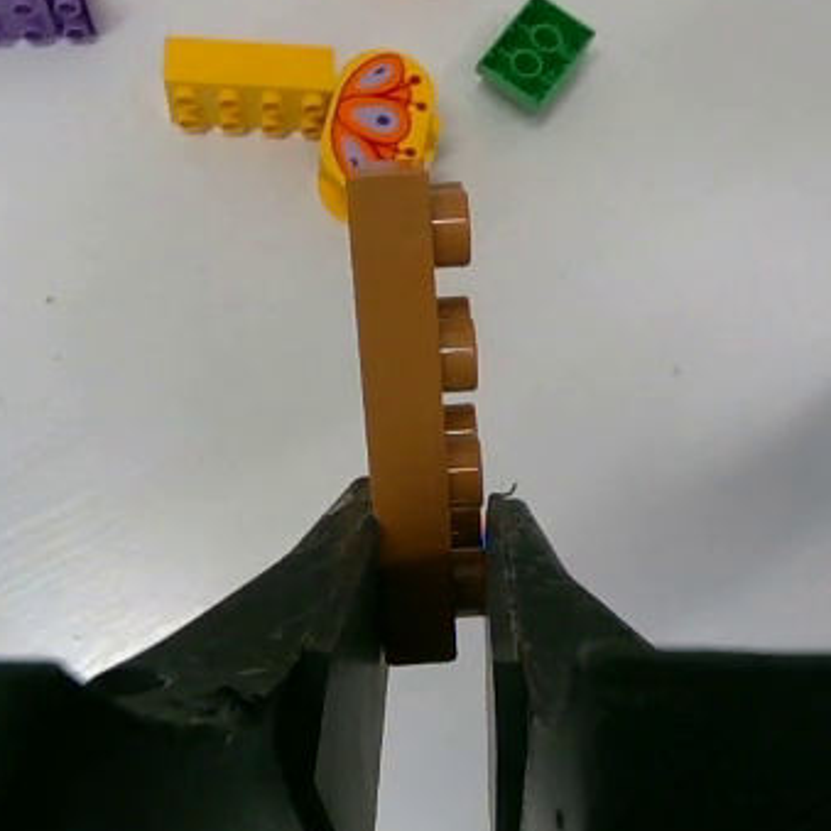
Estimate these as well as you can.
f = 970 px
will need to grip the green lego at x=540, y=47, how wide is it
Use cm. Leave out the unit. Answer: 3.4
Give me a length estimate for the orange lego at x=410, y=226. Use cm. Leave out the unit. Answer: 6.4
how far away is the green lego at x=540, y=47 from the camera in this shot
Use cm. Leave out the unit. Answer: 40.2
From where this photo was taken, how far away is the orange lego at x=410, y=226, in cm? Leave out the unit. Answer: 11.2
